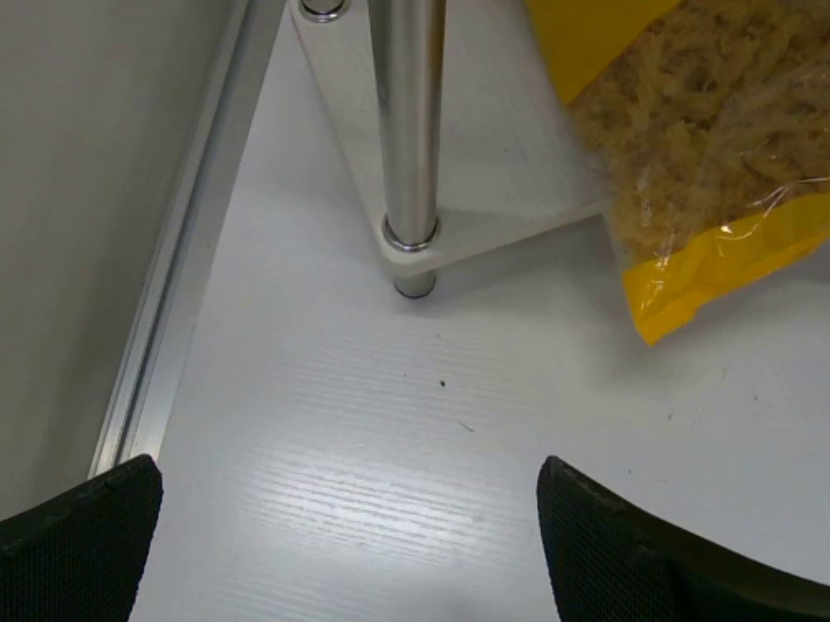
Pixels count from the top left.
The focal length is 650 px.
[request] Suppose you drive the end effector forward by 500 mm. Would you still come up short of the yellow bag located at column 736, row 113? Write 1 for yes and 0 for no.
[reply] 0
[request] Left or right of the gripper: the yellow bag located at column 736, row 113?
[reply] right
